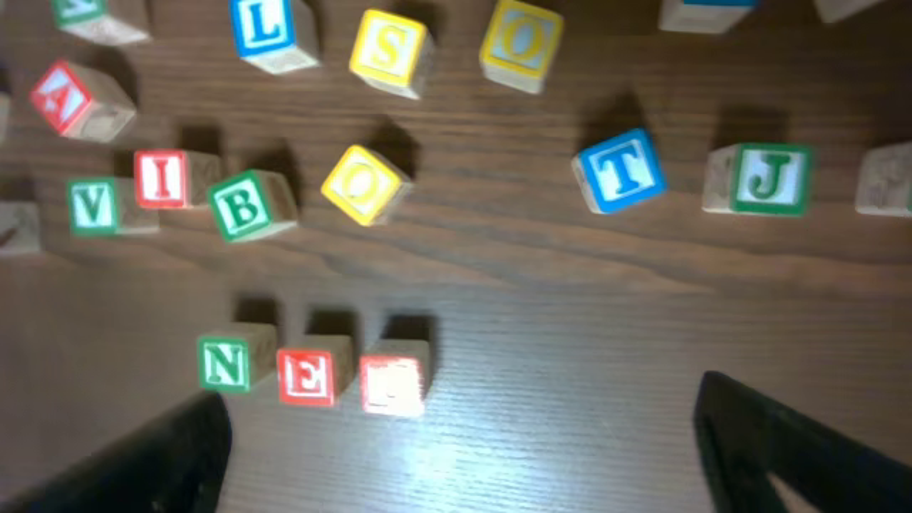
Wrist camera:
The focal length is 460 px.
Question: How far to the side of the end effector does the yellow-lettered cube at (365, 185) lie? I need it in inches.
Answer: 1.7 inches to the left

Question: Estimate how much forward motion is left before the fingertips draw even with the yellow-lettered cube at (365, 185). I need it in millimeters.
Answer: around 147 millimeters

